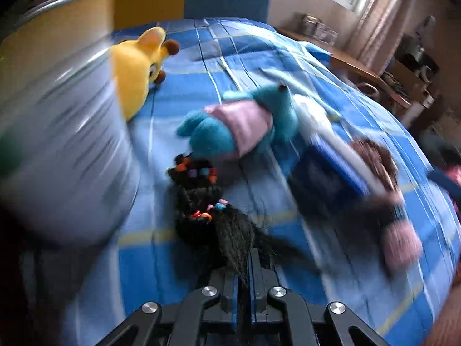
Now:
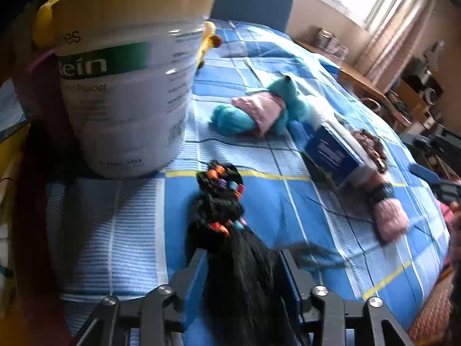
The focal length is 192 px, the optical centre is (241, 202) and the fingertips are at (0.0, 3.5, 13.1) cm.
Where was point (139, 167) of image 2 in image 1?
[89, 238]
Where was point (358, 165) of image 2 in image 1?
[361, 192]
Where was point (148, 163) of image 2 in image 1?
[96, 233]
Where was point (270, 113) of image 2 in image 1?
[252, 128]
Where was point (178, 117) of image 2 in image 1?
[110, 177]
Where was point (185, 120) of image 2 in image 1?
[127, 167]
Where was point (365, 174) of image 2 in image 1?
[370, 200]
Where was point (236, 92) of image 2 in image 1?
[204, 105]
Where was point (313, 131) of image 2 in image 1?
[303, 144]
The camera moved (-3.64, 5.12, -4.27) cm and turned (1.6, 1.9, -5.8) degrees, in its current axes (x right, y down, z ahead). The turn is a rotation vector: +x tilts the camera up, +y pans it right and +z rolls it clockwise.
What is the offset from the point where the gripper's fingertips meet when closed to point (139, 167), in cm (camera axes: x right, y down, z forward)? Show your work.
Same point in image 1: (89, 238)
Lens distortion: too large to triangulate
Depth ≈ 15.3 cm
Right of the camera ≈ -9.2 cm
Down from the camera ≈ -3.2 cm
From the fingertips = (right, down, depth) - fingertips = (-9.2, -3.2, 15.3) - (0.0, 3.5, 13.1) = (-9.2, -6.7, 2.2) cm
Between the fingers? no
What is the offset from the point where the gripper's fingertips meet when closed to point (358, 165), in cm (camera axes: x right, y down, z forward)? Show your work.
Same point in image 1: (361, 192)
Lens distortion: too large to triangulate
Depth ≈ 19.6 cm
Right of the camera ≈ 14.0 cm
Down from the camera ≈ -4.5 cm
From the fingertips = (right, down, depth) - fingertips = (14.0, -4.5, 19.6) - (0.0, 3.5, 13.1) = (14.0, -8.0, 6.5) cm
Between the fingers? no
